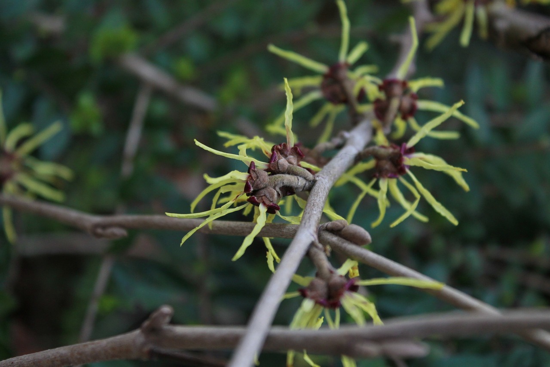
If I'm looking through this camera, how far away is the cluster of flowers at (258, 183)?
roughly 119 millimeters

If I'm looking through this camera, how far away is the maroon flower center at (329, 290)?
roughly 113 millimeters

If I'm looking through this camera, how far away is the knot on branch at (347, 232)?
roughly 117 millimeters

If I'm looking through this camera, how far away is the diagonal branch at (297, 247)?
roughly 107 millimeters

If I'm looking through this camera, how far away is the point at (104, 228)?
roughly 154 millimeters

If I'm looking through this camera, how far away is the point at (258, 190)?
roughly 120 millimeters

